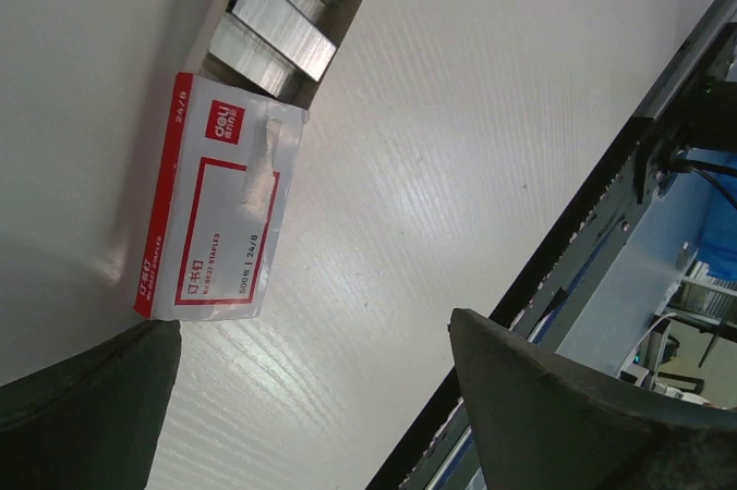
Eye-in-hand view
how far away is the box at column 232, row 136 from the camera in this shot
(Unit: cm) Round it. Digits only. 13
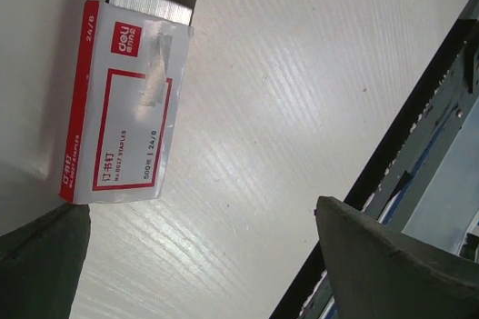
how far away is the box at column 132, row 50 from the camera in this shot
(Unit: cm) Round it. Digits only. 13
